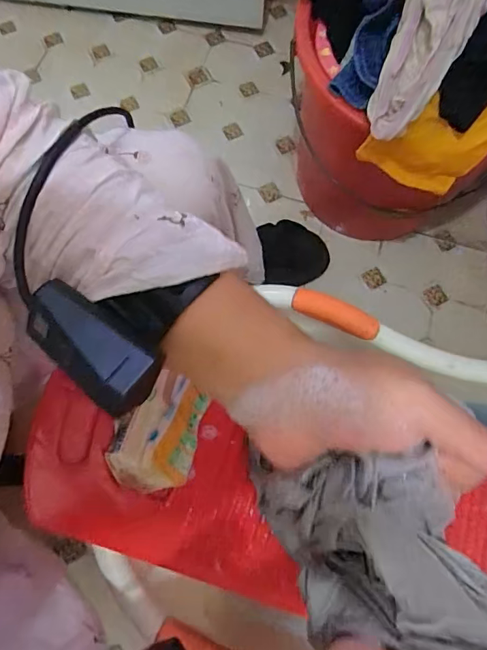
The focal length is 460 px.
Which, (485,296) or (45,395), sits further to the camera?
(485,296)

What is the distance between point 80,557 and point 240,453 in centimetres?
17.3

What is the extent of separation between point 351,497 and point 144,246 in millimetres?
148

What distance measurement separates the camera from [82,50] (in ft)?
2.713

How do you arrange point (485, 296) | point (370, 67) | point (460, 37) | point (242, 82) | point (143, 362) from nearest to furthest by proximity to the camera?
1. point (143, 362)
2. point (460, 37)
3. point (370, 67)
4. point (485, 296)
5. point (242, 82)

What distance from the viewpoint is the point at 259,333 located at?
0.757 feet

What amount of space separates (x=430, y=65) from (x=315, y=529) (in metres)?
0.382

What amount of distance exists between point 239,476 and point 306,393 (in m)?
0.253

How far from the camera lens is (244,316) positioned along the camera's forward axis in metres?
0.231

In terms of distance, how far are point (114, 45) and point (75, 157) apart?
751 mm

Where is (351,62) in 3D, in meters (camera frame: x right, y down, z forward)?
(0.113, -0.276, 0.466)

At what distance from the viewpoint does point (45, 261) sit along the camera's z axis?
22.8 cm

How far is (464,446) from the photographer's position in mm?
209

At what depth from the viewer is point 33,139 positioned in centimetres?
22.1

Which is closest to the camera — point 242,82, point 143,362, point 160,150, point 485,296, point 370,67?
point 143,362

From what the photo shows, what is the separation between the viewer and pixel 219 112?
2.840 ft

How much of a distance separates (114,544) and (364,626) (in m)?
0.242

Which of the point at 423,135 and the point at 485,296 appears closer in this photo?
the point at 423,135

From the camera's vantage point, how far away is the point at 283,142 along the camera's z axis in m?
0.807

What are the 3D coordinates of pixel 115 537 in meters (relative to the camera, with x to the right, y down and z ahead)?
(-0.110, 0.179, 0.404)

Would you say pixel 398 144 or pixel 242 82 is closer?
pixel 398 144

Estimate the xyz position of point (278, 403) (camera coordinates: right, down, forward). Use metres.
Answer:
(0.016, 0.036, 0.218)

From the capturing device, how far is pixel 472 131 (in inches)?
17.75
